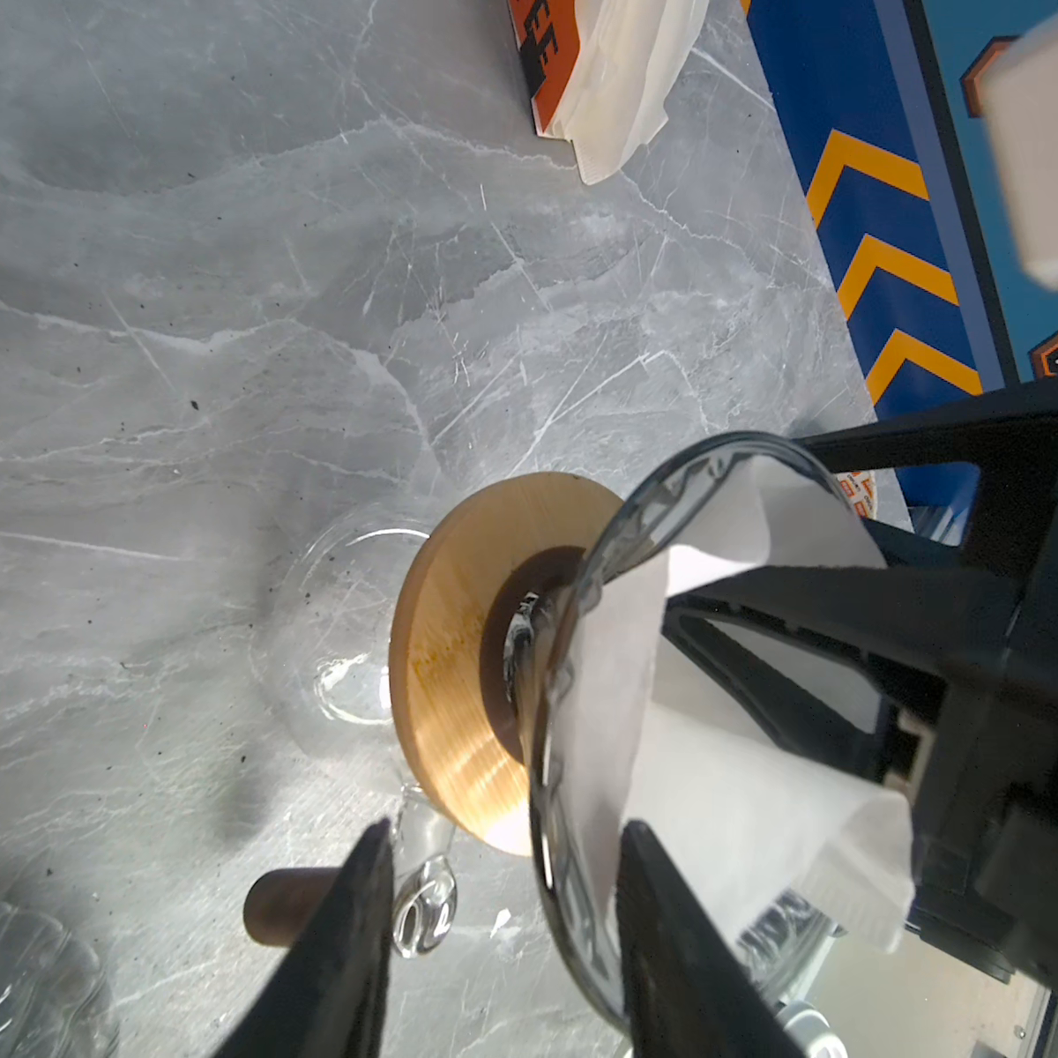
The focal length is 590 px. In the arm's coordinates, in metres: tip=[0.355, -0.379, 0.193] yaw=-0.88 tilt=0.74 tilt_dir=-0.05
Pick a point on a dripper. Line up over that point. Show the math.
Dripper: at (453, 659)
Spot straight below the gripper: (273, 672)
Gap right in the picture ≈ 0.019 m
Gap up in the picture ≈ 0.020 m
Picture right, in the arm's axes = (cos(yaw), sin(yaw)) = (cos(-0.88), sin(-0.88)) = (0.637, -0.771)
Picture up, in the arm's axes = (-sin(yaw), cos(yaw)) = (0.771, 0.637)
Move = gap right * picture right + gap up * picture up = 0.019 * (0.637, -0.771) + 0.020 * (0.771, 0.637) = (0.028, -0.002) m
Target = tip + move = (0.355, -0.379) + (0.028, -0.002) = (0.383, -0.381) m
Distance to move = sqrt(0.028^2 + (-0.002)^2) = 0.028 m
Already lined up (within 0.02 m)? 0.028 >= 0.02, so no
